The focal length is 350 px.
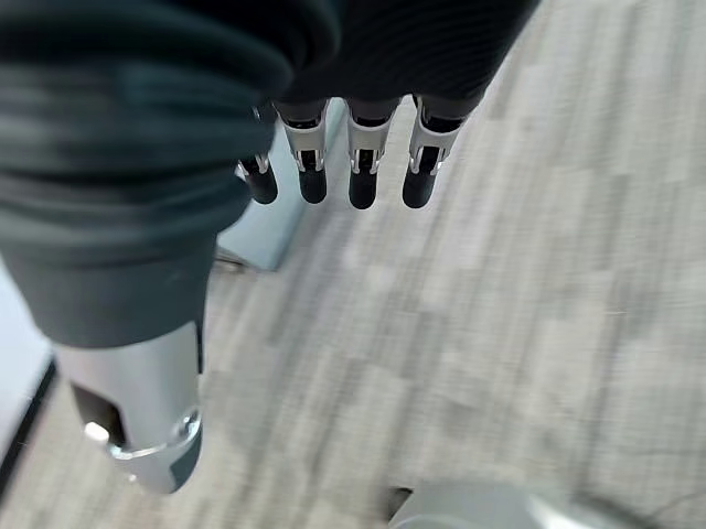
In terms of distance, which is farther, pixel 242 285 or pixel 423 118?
pixel 242 285

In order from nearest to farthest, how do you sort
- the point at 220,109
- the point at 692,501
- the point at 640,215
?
the point at 220,109
the point at 692,501
the point at 640,215

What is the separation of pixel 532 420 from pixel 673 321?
11.17 inches

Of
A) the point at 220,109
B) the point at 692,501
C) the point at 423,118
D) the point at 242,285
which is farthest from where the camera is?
the point at 242,285

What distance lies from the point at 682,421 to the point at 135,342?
2.543 feet

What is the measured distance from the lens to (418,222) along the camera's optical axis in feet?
2.535

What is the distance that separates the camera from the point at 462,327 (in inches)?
26.92

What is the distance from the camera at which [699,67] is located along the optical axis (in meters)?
0.664

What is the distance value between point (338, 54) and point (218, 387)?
0.853m

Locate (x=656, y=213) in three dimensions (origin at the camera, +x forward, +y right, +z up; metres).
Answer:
(0.627, 0.572, 0.124)

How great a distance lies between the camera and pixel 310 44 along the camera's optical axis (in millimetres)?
67

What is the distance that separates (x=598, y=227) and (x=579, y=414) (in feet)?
1.121

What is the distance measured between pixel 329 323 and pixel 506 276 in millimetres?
376

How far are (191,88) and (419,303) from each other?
0.703 m

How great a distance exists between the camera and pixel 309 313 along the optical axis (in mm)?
798

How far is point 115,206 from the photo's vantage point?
0.050m

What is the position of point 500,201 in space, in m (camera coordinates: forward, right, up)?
(0.728, 0.337, 0.169)

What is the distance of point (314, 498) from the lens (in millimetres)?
693

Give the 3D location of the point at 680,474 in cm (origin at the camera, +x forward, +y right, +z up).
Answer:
(52.4, 52.0, -29.3)

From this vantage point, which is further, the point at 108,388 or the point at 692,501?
the point at 692,501

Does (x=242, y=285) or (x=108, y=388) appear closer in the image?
(x=108, y=388)

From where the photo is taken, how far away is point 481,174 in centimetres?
75.6

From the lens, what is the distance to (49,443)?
962 millimetres
